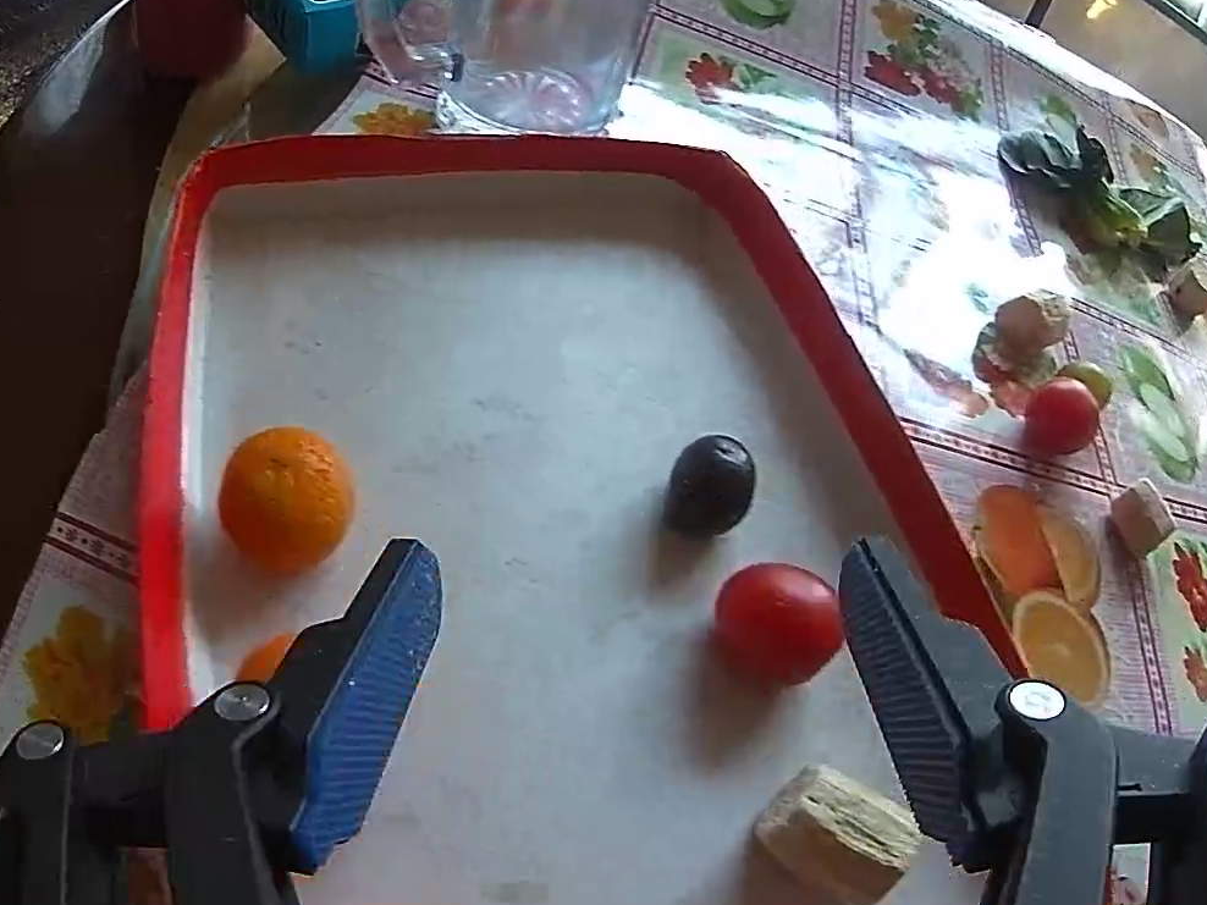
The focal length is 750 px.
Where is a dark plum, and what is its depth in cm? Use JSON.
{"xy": [709, 485], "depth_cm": 19.8}
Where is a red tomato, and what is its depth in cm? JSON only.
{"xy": [777, 624], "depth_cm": 17.1}
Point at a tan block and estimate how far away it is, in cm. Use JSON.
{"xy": [837, 835], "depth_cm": 13.8}
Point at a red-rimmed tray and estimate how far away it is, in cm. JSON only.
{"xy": [169, 336], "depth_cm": 17.2}
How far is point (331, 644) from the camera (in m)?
0.085
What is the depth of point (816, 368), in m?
0.251
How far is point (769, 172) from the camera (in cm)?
34.9
